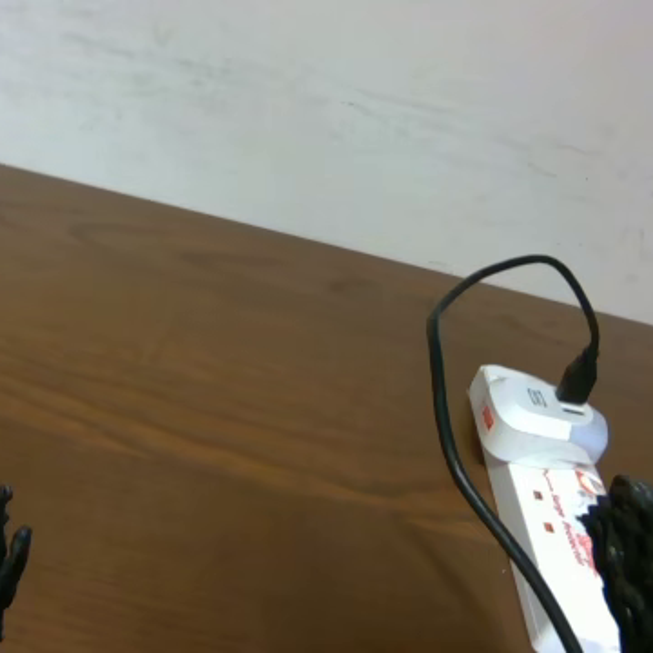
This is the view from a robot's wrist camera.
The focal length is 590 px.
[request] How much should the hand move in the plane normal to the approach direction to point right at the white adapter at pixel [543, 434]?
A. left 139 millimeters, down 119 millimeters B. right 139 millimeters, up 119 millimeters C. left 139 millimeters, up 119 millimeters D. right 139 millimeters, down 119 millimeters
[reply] D
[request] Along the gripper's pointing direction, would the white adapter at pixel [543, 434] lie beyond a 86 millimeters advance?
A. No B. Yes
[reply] B
